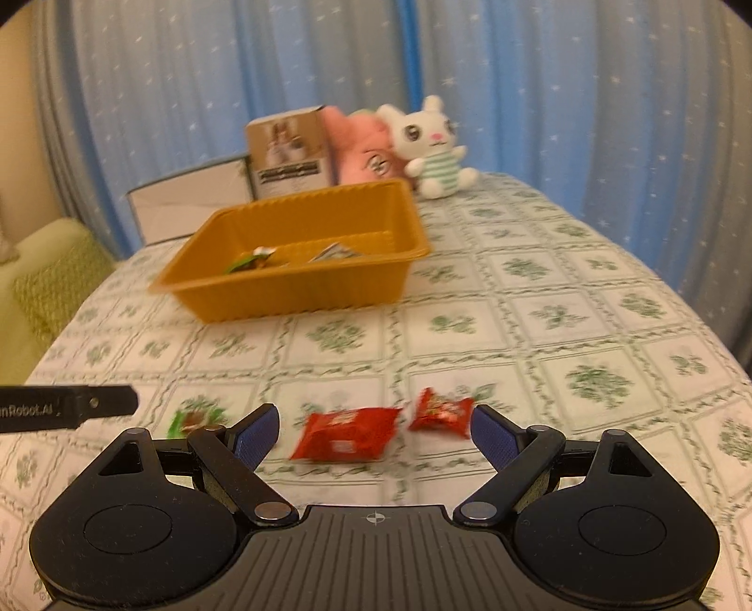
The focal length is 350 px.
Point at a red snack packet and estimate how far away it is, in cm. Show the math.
Position in the image: (351, 435)
Edges: (301, 437), (394, 433)
Span in the image = sqrt((394 - 301)^2 + (437 - 433)^2) = 93 px
Actual span ≈ 5.4 cm
Depth = focal length * actual span / span in the image = 350 * 5.4 / 93 = 20.3 cm
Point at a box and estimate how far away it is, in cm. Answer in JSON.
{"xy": [288, 147], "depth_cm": 53.9}
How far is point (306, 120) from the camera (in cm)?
51.4
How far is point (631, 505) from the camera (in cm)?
4.9
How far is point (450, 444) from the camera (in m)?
0.203
